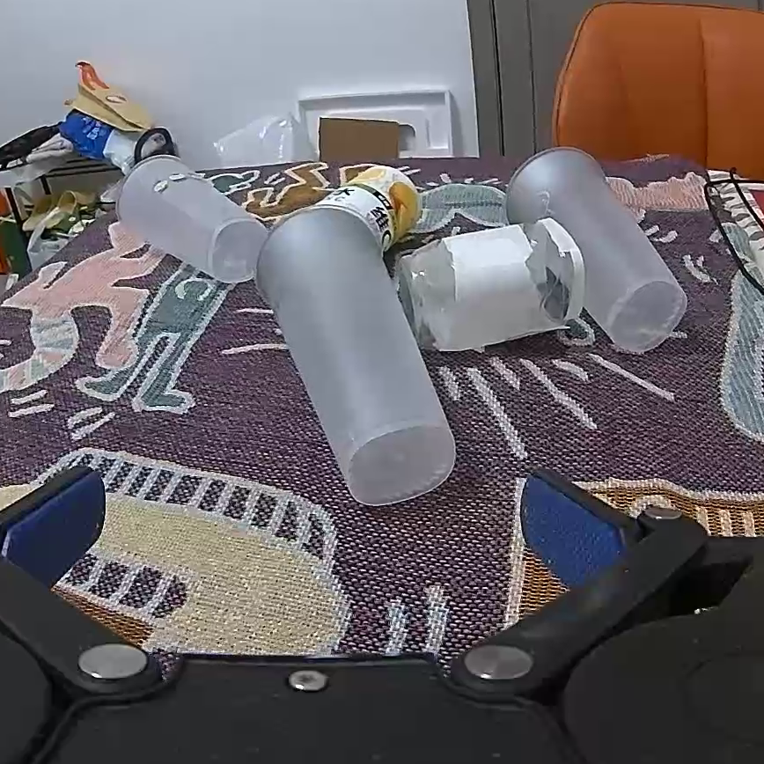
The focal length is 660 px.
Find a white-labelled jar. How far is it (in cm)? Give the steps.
Location: (492, 285)
Endpoints: (479, 231), (507, 341)
Apparent size = √((507 - 479)² + (341 - 231)²) = 114 px
Physical size ≈ 6.7 cm
Depth = focal length × physical size / apparent size = 660 × 6.7 / 114 = 38.8 cm
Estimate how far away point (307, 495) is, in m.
0.314
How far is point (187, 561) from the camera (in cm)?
29.0
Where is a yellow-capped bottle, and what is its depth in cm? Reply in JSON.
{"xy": [382, 206], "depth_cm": 48.4}
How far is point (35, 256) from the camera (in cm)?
186.5
